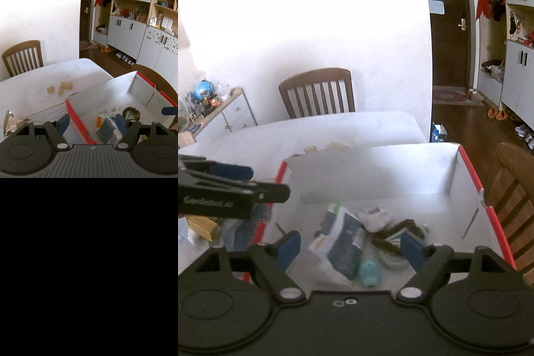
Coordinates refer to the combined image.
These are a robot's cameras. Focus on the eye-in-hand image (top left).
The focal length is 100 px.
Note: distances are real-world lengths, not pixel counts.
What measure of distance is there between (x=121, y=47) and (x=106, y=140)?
2252 millimetres

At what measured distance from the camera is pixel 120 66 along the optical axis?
80.26 inches

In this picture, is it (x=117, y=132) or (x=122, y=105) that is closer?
(x=117, y=132)

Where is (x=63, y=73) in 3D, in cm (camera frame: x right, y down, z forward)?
(-12.4, -7.6, 49.4)

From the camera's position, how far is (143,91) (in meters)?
0.352

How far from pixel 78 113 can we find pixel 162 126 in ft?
0.839

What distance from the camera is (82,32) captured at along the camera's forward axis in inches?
106.47

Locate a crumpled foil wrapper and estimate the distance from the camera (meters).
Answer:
(10, 122), 0.241 meters

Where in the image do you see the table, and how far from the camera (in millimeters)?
[25,93], 388 millimeters

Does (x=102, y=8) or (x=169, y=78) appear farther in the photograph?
(x=102, y=8)

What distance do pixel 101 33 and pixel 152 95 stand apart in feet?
8.699

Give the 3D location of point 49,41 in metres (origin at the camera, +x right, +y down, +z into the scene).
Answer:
(-0.467, -0.558, 1.055)

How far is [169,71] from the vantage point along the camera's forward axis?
131.2 centimetres

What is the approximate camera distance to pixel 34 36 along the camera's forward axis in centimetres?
90.9

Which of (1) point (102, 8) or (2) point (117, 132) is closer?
(2) point (117, 132)

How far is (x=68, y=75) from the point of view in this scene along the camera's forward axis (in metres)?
0.485

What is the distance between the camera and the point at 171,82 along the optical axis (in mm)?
1353

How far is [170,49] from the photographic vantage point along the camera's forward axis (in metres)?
1.171

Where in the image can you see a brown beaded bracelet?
(131, 113)

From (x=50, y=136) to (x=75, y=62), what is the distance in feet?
1.765
